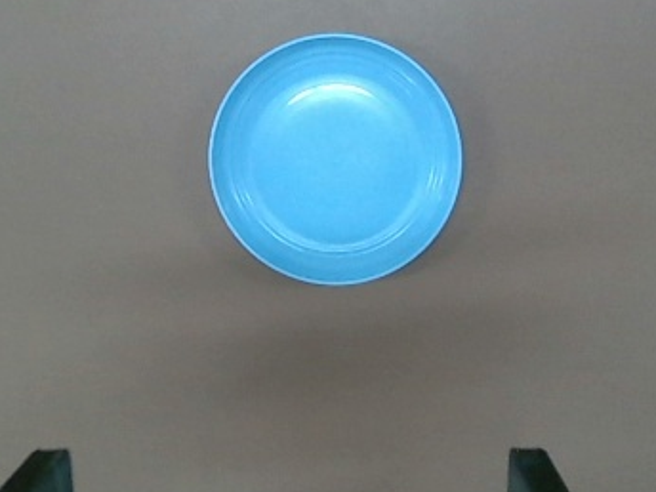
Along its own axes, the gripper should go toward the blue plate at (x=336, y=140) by 0.007m right and 0.061m up.
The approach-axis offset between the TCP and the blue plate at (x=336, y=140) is 0.432m.
